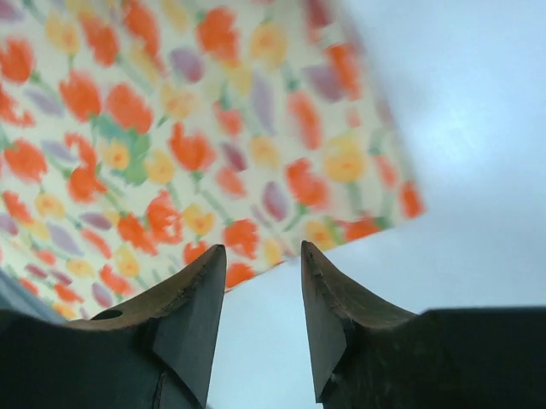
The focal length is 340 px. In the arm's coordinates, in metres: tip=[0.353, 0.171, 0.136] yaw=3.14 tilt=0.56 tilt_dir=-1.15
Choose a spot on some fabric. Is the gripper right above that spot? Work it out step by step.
Fabric: pixel (171, 128)
Where the gripper would land: (304, 181)
Error right in the picture ~ -0.103 m
Error up in the picture ~ 0.037 m
Picture right, in the arm's axes = (cos(yaw), sin(yaw)) = (cos(3.14), sin(3.14)) = (-1.000, 0.002)
Picture up, in the arm's axes = (-sin(yaw), cos(yaw)) = (-0.002, -1.000)
Move = error right * picture right + error up * picture up = -0.103 * (-1.000, 0.002) + 0.037 * (-0.002, -1.000) = (0.103, -0.037) m
New position = tip + move = (0.353, 0.171) + (0.103, -0.037) = (0.456, 0.134) m
Length of the move = sqrt(0.103**2 + (-0.037)**2) = 0.109 m
Lined up (within 0.02 m)? 0.109 >= 0.02, so no
